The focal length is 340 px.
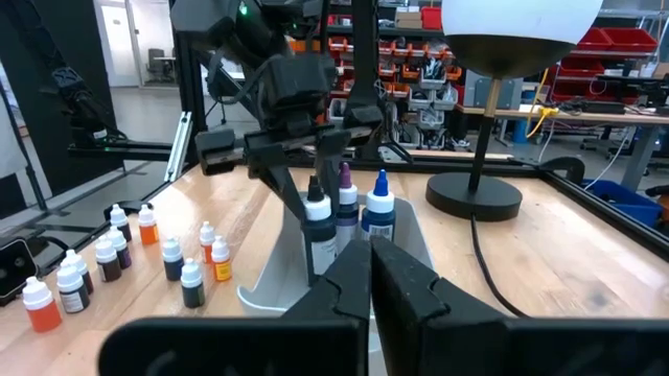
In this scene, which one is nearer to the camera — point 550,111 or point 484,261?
point 484,261

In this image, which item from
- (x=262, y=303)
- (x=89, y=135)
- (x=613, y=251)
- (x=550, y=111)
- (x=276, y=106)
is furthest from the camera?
(x=550, y=111)

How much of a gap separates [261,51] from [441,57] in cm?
196.3

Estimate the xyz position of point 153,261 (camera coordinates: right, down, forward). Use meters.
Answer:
(-0.210, 0.082, 0.388)

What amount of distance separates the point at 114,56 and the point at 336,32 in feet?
10.611

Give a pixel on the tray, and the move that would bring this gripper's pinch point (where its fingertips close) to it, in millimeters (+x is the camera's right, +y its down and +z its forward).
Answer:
(274, 281), offset (-69, 68, 210)

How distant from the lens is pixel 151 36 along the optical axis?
14.077 feet

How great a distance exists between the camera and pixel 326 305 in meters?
0.063

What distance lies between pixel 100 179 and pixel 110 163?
157mm

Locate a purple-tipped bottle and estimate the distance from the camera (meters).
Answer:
(345, 193), 0.339 meters

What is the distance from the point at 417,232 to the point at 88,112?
70.9 centimetres

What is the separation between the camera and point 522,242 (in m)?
0.457

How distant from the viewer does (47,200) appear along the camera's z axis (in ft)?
7.455

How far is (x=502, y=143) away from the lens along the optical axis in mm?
3581

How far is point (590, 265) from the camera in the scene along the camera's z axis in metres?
0.412

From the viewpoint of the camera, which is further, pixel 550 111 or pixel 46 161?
pixel 46 161

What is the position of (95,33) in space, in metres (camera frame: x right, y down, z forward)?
(-1.752, -1.133, 2.453)

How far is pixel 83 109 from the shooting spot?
26.46 inches

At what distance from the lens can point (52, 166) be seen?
227.5cm
